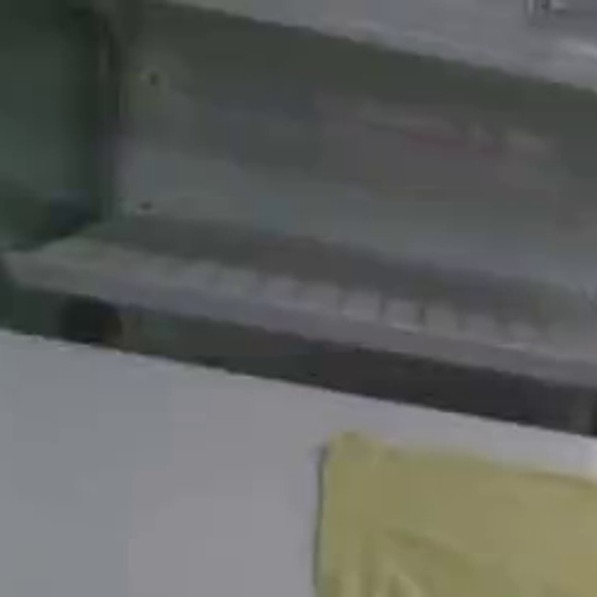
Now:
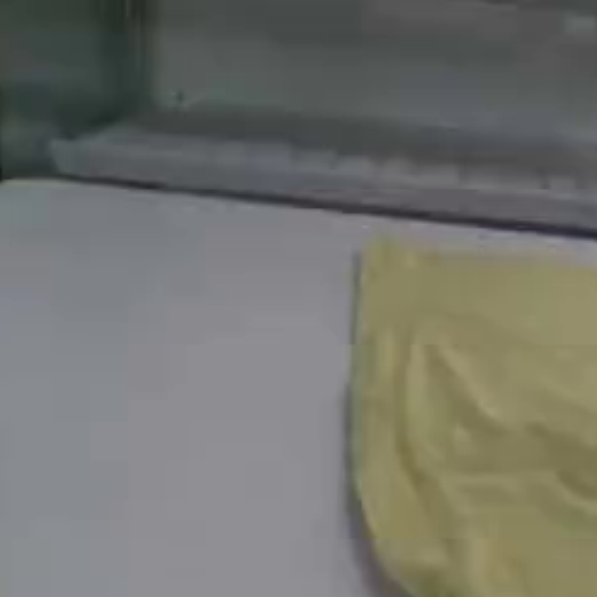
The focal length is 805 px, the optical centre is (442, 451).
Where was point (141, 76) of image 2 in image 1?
[109, 182]
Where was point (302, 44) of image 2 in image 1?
[273, 167]
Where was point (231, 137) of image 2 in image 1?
[195, 254]
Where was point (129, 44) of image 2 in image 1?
[100, 152]
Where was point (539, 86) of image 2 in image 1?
[502, 226]
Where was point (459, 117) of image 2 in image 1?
[423, 248]
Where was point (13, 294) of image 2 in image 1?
out of view
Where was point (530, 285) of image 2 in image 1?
[492, 494]
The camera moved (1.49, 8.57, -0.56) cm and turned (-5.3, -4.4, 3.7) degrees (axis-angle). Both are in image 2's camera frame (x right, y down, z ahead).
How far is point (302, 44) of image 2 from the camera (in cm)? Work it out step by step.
In image 1: (273, 167)
Lens distortion: small
Without the rotation = (273, 167) rotated by (5.3, 4.4, -3.7) degrees = (311, 95)
Shift in y = 95 - 44 = 51 px
Pixels from centre = 95 - 451 = -356 px
Depth = (focal length * move down - pixels from centre * move ahead) / shift = (805 * 8.57 - (-356) * (-0.56)) / 51 = (6898.85 - 199.36) / 51 = 6699.49 / 51 = 131.4 cm
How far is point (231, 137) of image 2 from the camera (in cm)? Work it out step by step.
In image 1: (195, 254)
Lens distortion: small
Without the rotation = (195, 254) rotated by (5.3, 4.4, -3.7) degrees = (241, 193)
Shift in y = 193 - 137 = 56 px
Pixels from centre = 193 - 451 = -258 px
Depth = (focal length * move down - pixels from centre * move ahead) / shift = (805 * 8.57 - (-258) * (-0.56)) / 56 = (6898.85 - 144.48) / 56 = 6754.37 / 56 = 120.6 cm
